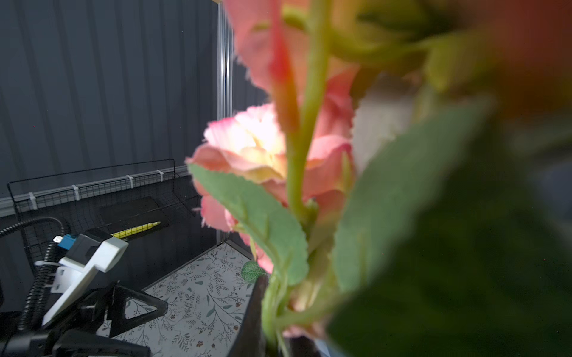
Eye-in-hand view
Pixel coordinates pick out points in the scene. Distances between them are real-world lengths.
Could you work out the distance between the spot at 122,309 and the spot at 228,249? No need to be exact.
0.69 metres

does the camera sit more than 0.1 metres from the spot at 122,309
Reply YES or NO.
YES

How far does the spot at 48,335 lie from the point of view of this shot? No need to be exact.
0.19 metres

Camera distance of the spot at 170,304? No need to be exact.
0.67 metres

Going by depth from the camera, is the spot at 287,312 the nearer one relative to the spot at 54,13? Reply YES or NO.
YES

Depth estimate for the spot at 194,283, please. No need to be exact.
0.76 metres

The spot at 228,249 is how far from the camera? No need to be exact.
0.95 metres

